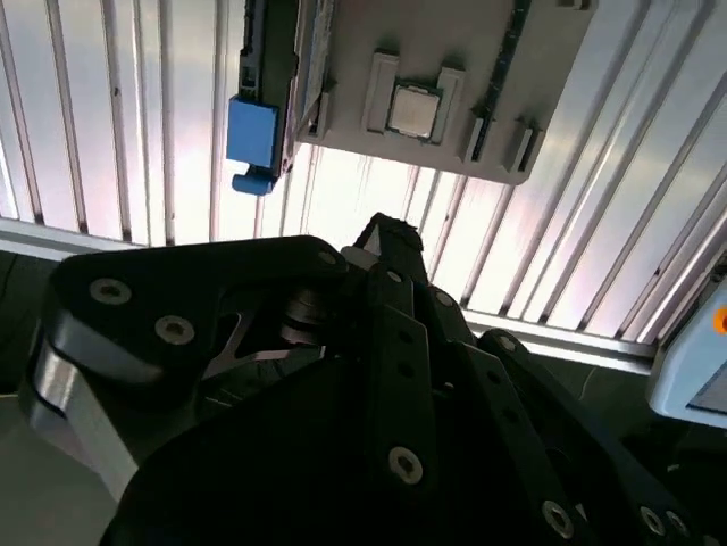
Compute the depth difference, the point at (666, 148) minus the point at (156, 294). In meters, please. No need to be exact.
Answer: 0.27 metres
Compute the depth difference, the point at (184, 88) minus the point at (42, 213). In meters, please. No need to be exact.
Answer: -0.07 metres
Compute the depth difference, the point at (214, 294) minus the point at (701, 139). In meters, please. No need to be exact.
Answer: -0.26 metres
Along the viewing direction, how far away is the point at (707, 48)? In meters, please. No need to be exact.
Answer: 0.31 metres
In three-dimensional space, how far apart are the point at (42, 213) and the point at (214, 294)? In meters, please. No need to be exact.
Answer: 0.42 metres
